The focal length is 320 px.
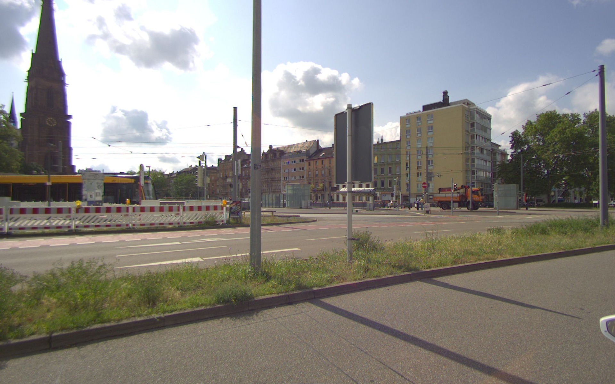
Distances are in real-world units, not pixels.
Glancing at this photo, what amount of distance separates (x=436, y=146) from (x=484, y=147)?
14.1m

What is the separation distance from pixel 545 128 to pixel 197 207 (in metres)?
77.5

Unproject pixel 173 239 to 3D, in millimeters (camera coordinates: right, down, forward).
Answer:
(-4732, 1500, 10971)

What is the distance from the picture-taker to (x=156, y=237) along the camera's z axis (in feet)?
36.8

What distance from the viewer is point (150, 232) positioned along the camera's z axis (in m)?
12.6

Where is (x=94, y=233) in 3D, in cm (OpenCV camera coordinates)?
(-844, 148, 1237)

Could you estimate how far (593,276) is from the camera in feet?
19.1

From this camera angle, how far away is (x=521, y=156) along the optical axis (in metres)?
68.8

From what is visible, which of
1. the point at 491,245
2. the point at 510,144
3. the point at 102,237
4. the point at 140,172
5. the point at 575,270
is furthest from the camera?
the point at 510,144

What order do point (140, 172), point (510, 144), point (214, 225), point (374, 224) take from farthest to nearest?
point (510, 144) → point (140, 172) → point (374, 224) → point (214, 225)

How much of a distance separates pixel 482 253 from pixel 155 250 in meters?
8.39

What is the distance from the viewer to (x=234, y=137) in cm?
2042

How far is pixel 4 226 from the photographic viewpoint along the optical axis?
14746 mm

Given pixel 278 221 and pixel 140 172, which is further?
pixel 140 172

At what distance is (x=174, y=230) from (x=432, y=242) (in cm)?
1034

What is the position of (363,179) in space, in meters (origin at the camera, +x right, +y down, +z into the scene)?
(1.10, -0.30, 6.54)

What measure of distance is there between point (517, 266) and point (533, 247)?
2116 mm

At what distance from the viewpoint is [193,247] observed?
9445mm

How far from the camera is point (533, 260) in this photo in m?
7.21

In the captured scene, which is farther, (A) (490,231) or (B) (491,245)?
(A) (490,231)

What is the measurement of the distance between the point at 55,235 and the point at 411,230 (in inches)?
569

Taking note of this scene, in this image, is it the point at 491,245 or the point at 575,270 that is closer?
the point at 575,270

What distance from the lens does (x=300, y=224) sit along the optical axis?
16112 mm
